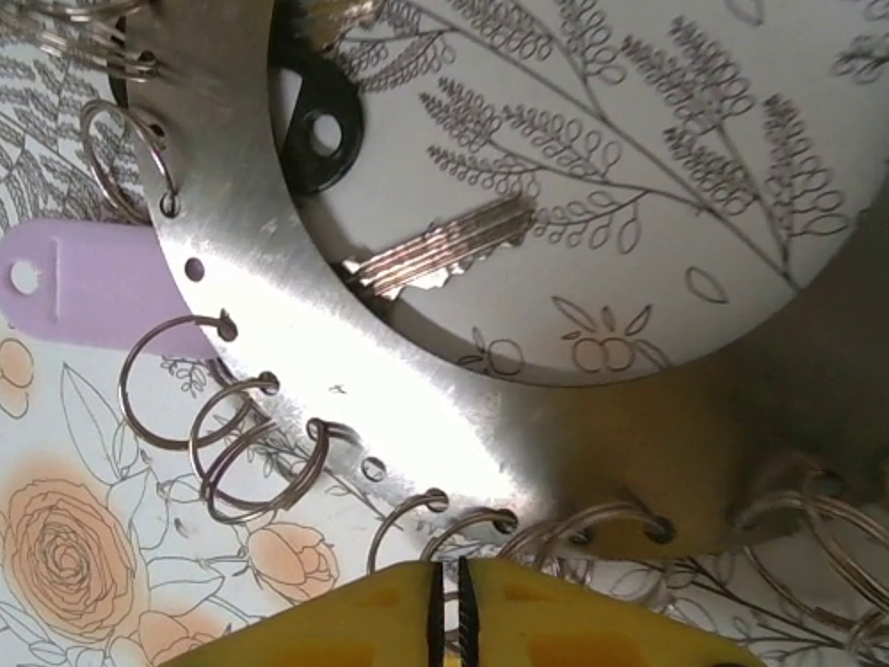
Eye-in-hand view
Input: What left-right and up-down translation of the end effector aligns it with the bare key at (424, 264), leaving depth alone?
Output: I'd say 0.00m left and 0.03m up.
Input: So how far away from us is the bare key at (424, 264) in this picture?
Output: Its depth is about 0.11m.
